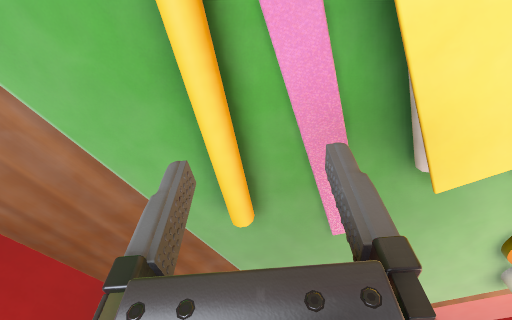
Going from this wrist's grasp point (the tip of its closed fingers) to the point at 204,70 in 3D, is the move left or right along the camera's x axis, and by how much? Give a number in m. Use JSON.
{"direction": "left", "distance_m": 0.036}

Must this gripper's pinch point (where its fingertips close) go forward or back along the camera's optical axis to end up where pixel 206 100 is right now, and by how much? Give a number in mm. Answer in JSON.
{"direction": "forward", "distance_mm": 55}

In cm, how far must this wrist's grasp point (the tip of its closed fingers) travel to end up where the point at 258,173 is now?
14.0

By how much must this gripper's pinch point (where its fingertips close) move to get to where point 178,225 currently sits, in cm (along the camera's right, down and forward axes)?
(-3.4, 2.6, -2.2)

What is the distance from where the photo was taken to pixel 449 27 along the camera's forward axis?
0.152m

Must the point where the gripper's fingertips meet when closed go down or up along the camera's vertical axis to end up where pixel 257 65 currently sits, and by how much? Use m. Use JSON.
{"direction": "up", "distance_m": 0.076}

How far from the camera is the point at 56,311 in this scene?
50.75 inches

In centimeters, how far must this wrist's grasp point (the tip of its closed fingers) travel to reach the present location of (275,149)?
12.1

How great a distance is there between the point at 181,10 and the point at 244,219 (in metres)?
0.203

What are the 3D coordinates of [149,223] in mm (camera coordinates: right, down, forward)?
(-41, 25, 98)

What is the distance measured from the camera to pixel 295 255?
37.7cm

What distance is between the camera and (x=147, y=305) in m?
0.064

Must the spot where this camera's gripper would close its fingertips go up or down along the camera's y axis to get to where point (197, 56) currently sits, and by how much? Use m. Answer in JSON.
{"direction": "up", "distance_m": 0.070}

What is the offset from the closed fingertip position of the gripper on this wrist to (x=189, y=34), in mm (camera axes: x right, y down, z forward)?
(-42, -81, 27)

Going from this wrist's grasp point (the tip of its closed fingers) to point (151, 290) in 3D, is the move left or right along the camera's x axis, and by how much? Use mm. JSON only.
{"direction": "left", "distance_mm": 28}

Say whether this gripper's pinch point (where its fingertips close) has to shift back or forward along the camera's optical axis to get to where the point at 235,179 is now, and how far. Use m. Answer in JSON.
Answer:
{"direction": "forward", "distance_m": 0.109}

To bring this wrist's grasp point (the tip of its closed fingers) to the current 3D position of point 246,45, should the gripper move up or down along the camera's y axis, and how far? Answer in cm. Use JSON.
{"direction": "up", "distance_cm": 8.7}

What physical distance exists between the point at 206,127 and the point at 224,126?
14 millimetres

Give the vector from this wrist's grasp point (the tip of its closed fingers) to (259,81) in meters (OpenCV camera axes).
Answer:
(0.002, -0.066, 0.074)
